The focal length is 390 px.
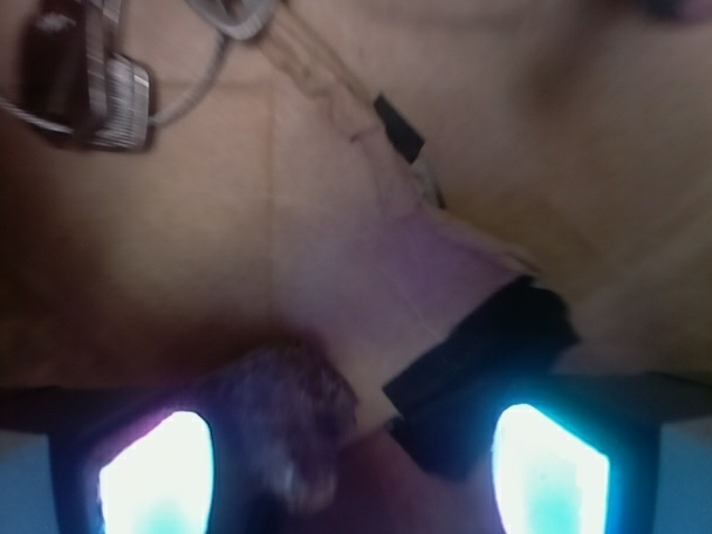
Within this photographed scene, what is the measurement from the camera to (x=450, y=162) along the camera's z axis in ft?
0.265

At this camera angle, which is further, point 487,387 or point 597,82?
point 487,387

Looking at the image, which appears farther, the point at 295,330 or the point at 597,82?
the point at 295,330

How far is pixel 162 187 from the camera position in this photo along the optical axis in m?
0.083

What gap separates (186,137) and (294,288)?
41 mm

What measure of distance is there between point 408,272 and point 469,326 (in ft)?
0.070

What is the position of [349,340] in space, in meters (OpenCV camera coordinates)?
(-0.002, 0.019, 0.099)

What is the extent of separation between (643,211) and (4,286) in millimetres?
154

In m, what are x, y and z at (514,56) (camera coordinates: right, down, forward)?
(0.030, -0.040, 0.073)

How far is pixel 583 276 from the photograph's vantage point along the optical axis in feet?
0.295

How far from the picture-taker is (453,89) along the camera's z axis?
0.247 feet

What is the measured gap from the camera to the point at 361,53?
7.3cm

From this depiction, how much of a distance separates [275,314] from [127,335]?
0.042m

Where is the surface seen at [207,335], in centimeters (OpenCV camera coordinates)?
(-3.9, 1.8, 9.9)

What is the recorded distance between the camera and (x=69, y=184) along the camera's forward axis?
0.082 m

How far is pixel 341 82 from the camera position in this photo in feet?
0.246

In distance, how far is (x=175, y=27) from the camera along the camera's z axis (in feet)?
0.231

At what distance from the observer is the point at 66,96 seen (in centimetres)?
7.2

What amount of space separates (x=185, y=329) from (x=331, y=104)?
66 millimetres
